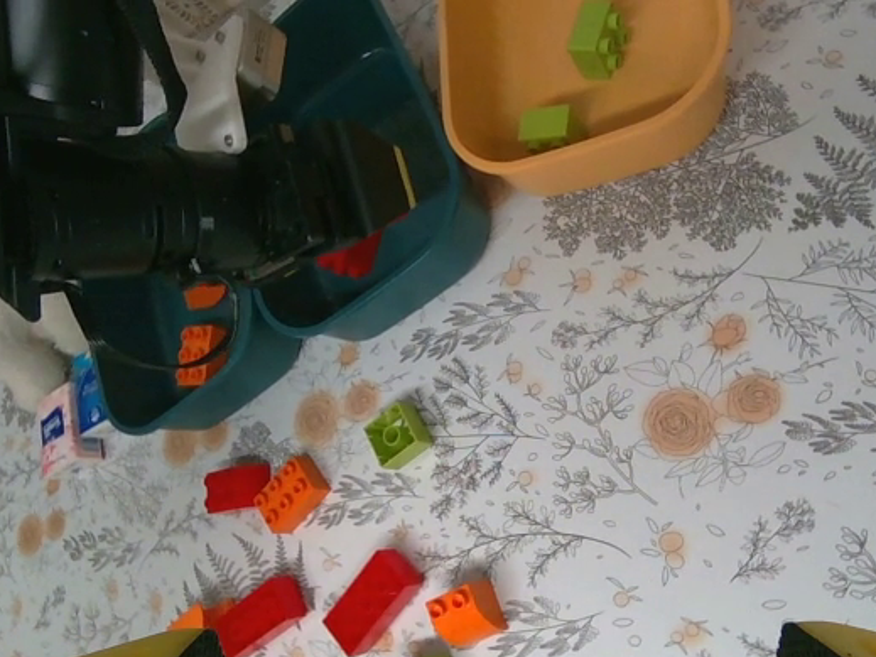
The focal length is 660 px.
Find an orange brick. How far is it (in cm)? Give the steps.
Location: (296, 488)
Edges: (265, 521), (316, 470)
Size in pixels = sqrt((316 - 265)**2 + (521 - 470)**2) = 72 px
Physical size ~ 5.2 cm
Depth = focal length * physical size / size in pixels = 660 * 5.2 / 72 = 47.7 cm
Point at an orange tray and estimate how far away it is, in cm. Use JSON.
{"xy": [507, 63], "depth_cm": 44.2}
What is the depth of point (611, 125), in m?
0.408
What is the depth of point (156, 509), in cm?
54.7
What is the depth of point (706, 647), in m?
0.341
